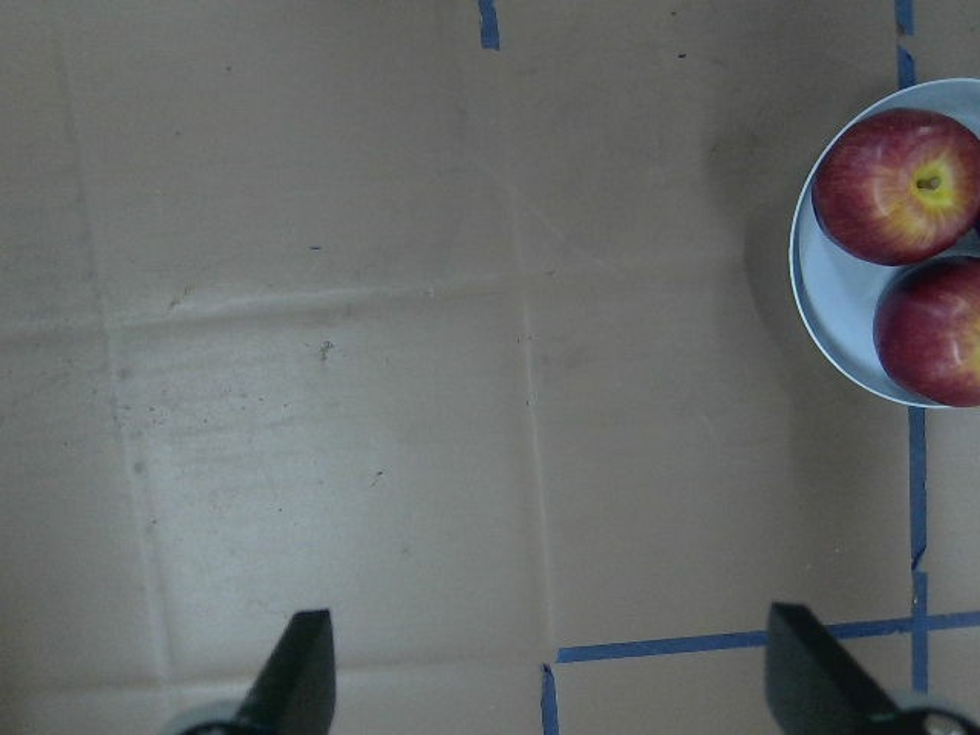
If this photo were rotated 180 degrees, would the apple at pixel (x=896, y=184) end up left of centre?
yes
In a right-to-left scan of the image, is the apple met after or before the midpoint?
before
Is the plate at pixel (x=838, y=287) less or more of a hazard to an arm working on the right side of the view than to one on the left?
more
